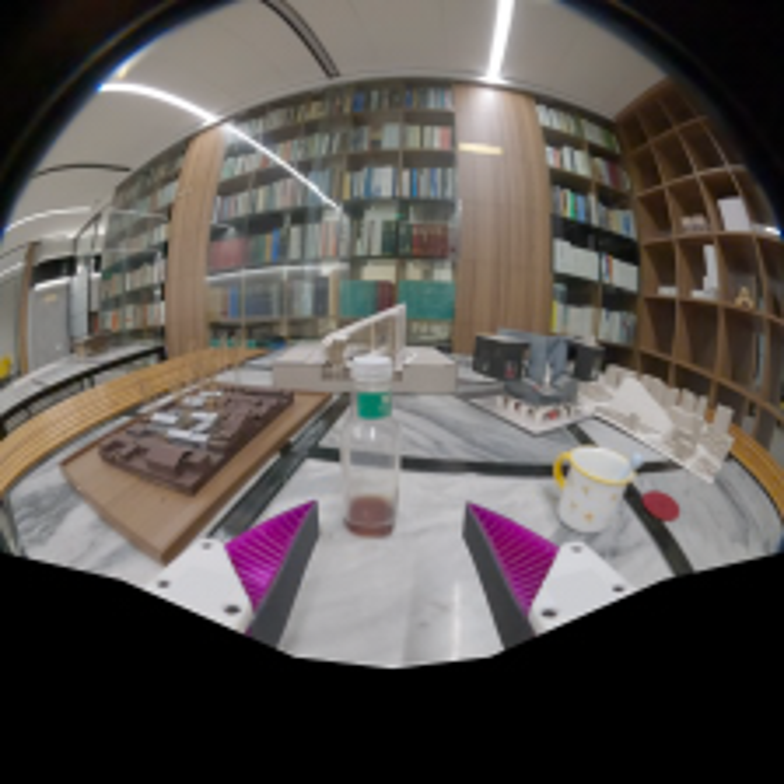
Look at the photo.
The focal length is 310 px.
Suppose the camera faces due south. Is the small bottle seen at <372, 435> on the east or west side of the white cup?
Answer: East.
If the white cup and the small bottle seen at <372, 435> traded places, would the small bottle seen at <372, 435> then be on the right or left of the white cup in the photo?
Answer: Right.
